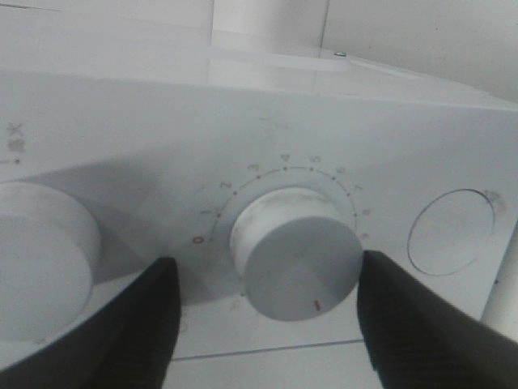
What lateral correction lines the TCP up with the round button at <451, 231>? Roughly 2.7 inches right.
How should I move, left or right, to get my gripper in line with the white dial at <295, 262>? The answer is right.
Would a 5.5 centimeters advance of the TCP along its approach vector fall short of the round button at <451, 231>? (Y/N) N
